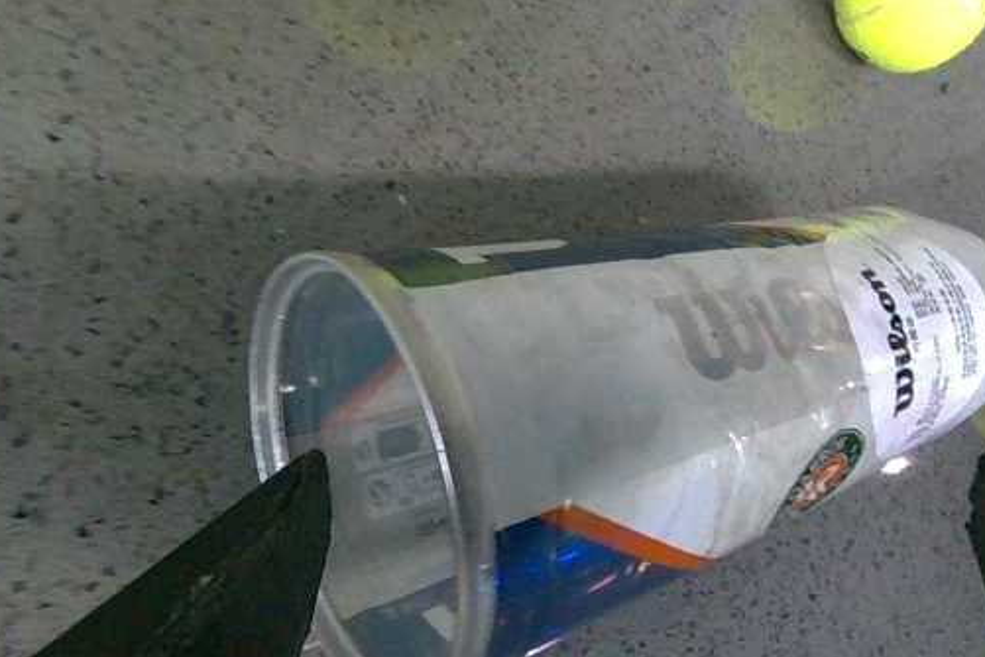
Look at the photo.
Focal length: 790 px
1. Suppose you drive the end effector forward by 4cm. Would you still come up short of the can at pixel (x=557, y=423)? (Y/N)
N
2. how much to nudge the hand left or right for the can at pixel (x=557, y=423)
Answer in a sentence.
The sideways correction needed to align the end effector with the can at pixel (x=557, y=423) is 1.1cm left.
